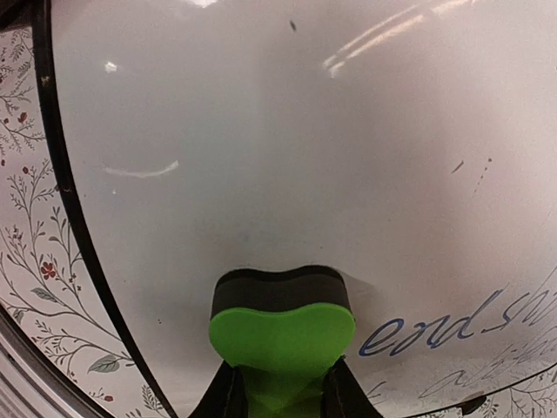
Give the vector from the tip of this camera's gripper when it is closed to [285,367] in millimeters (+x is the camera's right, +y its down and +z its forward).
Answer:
(0, -8, -19)

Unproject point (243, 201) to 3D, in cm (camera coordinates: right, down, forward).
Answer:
(-0.9, -0.1, 6.9)

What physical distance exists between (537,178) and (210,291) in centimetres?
10.8

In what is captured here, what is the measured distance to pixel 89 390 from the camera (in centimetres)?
18.3

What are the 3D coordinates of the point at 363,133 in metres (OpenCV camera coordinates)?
(0.018, -0.016, 0.061)

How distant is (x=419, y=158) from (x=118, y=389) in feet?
0.865

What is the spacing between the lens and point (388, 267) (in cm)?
8.4

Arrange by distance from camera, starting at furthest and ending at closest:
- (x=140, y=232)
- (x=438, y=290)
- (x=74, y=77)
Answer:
(x=438, y=290), (x=140, y=232), (x=74, y=77)

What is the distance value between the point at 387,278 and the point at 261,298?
0.133ft

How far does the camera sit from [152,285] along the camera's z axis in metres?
0.084

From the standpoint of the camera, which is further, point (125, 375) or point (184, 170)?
point (125, 375)

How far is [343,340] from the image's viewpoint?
7.2 cm

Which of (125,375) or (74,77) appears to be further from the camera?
(125,375)

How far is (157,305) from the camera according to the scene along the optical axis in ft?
0.293

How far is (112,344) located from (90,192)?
0.192 meters

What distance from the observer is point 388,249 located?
0.262 feet

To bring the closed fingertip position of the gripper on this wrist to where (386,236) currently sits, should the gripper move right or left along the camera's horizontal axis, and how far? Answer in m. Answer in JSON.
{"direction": "right", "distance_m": 0.028}

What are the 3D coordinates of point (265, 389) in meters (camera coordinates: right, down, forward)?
(-0.005, 0.055, 0.079)

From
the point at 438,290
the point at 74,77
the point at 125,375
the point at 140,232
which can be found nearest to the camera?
the point at 74,77

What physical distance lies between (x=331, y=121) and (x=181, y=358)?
10.8 cm

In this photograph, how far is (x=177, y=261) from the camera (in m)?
0.079

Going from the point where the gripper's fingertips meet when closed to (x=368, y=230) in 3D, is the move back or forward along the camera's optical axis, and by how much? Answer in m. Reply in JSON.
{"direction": "back", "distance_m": 0.018}

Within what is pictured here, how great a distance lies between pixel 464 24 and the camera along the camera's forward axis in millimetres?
46

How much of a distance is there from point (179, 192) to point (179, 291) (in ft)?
0.115

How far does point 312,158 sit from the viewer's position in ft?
0.212

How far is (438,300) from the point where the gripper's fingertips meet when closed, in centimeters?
6.0
